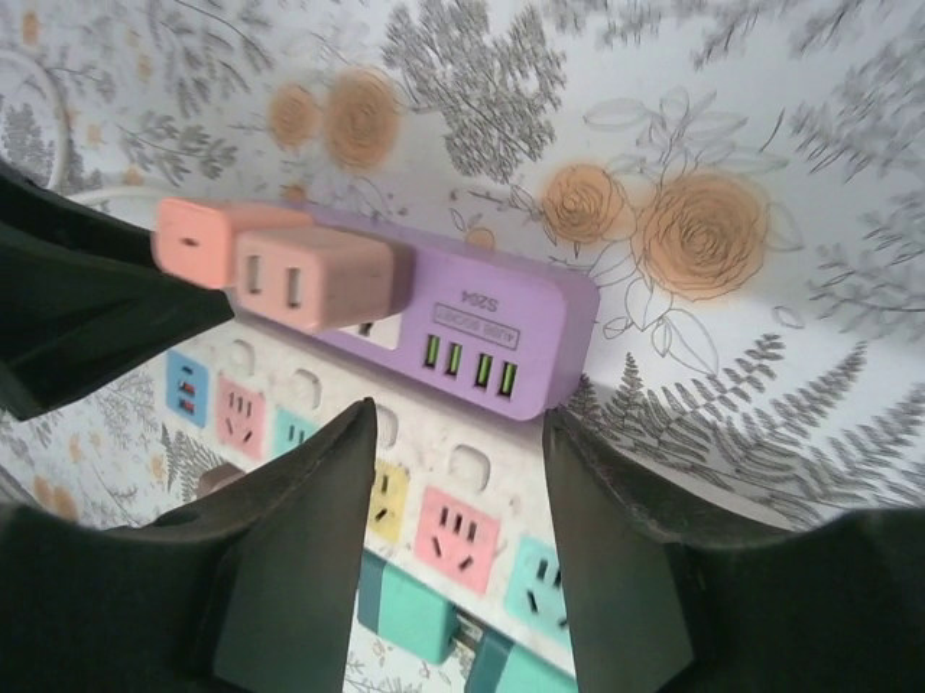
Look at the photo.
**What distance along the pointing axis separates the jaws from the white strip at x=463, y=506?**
8 millimeters.

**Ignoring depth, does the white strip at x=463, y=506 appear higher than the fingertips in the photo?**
No.

